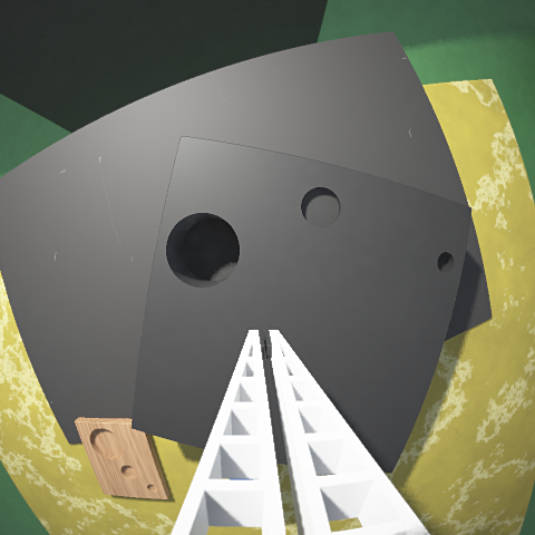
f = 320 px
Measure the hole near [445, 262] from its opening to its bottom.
Approx. 1 cm
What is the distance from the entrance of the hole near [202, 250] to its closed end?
Approx. 4 cm
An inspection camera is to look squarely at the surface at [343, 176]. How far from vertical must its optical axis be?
Approx. 0°
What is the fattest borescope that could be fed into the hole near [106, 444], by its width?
Approx. 4 cm
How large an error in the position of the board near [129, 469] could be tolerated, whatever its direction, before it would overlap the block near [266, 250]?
Approx. 3 cm
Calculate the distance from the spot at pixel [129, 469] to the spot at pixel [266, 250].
Approx. 25 cm
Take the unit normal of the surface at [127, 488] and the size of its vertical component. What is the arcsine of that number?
Approx. 90°
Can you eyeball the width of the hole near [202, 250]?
Approx. 4 cm
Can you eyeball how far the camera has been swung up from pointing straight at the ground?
Approx. 4°
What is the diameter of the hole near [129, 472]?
Approx. 2 cm
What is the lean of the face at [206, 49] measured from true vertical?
Approx. 0°
